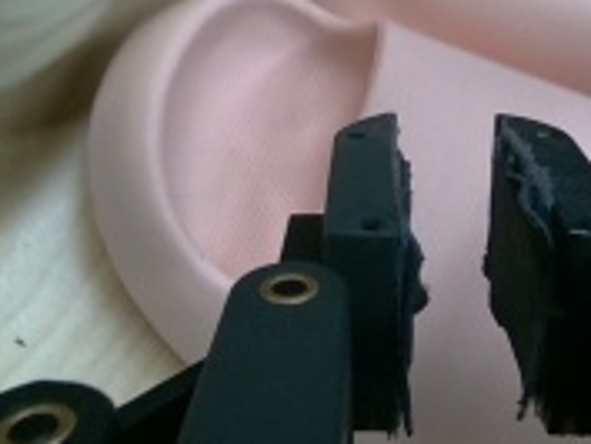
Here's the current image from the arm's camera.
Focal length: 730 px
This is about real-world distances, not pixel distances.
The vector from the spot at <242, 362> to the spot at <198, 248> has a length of 0.106 m.
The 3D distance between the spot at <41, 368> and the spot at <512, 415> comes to 0.109 m.
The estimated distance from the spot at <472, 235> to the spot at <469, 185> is 0.012 m.
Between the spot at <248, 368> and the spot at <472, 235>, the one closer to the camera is the spot at <248, 368>.
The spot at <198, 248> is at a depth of 0.171 m.
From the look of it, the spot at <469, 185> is 0.160 m from the camera.
